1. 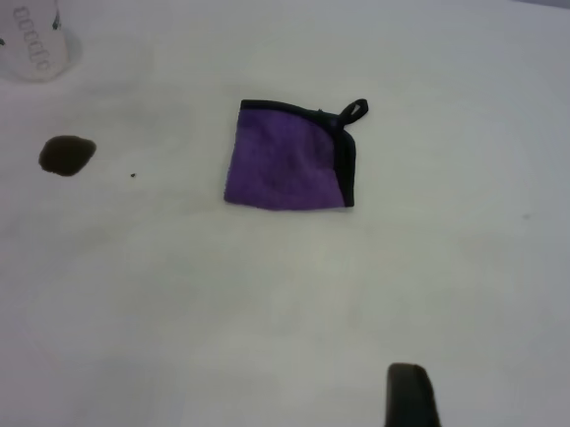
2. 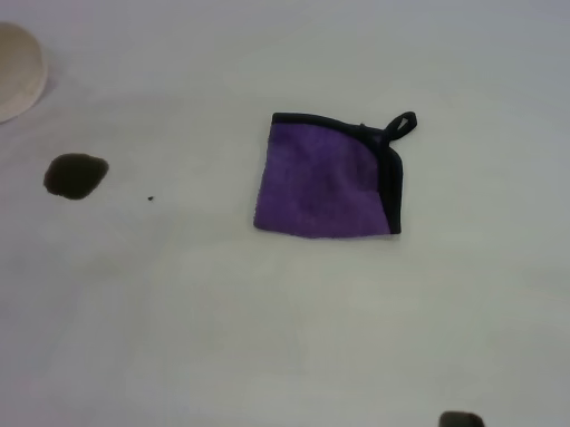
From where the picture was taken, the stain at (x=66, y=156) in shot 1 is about 580 mm away.
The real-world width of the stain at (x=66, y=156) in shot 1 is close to 47 mm.
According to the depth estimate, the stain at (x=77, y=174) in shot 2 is 581 mm from the camera.
